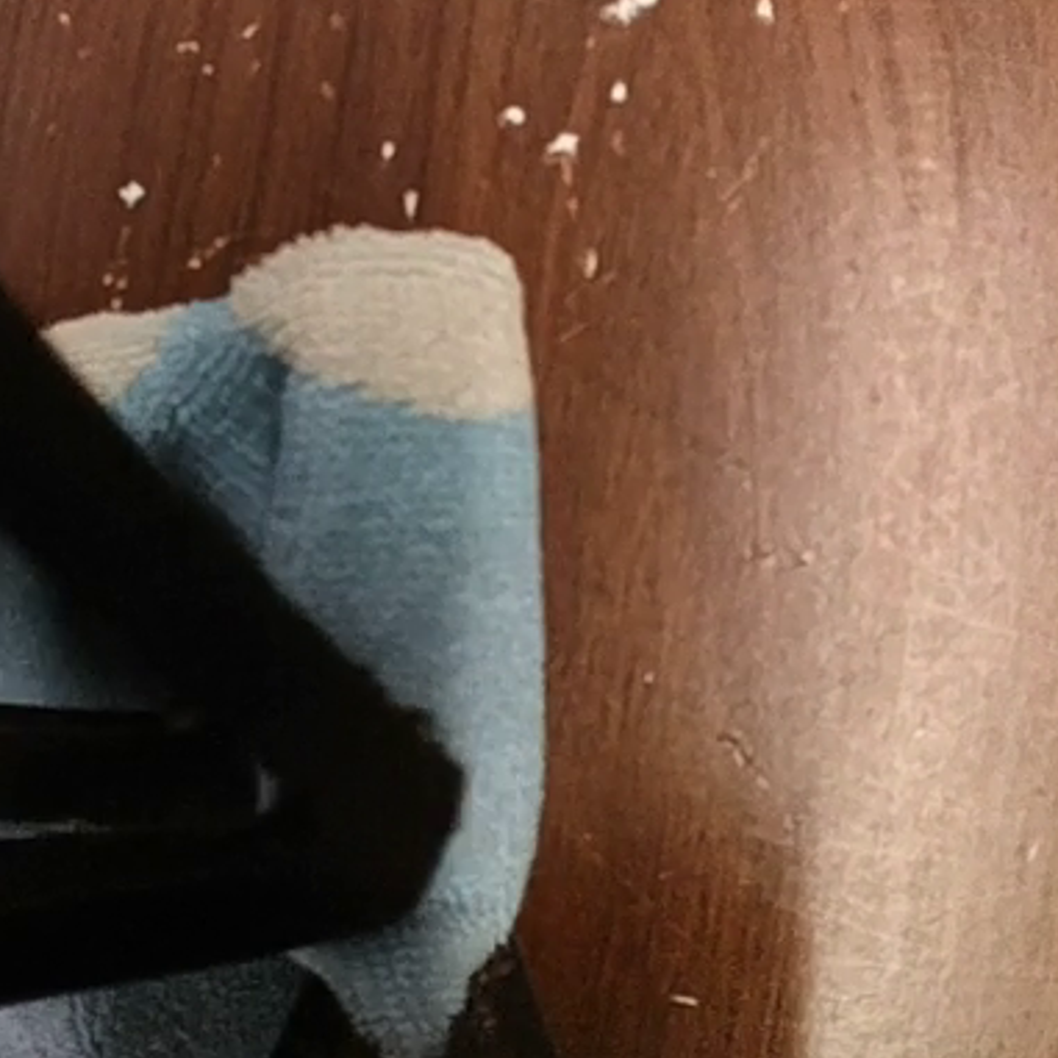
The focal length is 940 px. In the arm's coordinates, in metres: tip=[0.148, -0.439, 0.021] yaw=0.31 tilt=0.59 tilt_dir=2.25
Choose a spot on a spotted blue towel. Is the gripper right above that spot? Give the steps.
Spotted blue towel: pixel (342, 404)
Spot straight below the gripper: (416, 965)
Gap right in the picture ~ -0.007 m
Gap up in the picture ~ 0.061 m
Picture right, in the arm's axes = (cos(yaw), sin(yaw)) = (cos(0.31), sin(0.31)) = (0.952, 0.305)
Picture up, in the arm's axes = (-sin(yaw), cos(yaw)) = (-0.305, 0.952)
Move = gap right * picture right + gap up * picture up = -0.007 * (0.952, 0.305) + 0.061 * (-0.305, 0.952) = (-0.025, 0.056) m
Goal = tip + move = (0.148, -0.439) + (-0.025, 0.056) = (0.123, -0.383) m
Distance to move = sqrt((-0.025)**2 + 0.056**2) = 0.061 m
Lined up (within 0.02 m)? 0.061 >= 0.02, so no
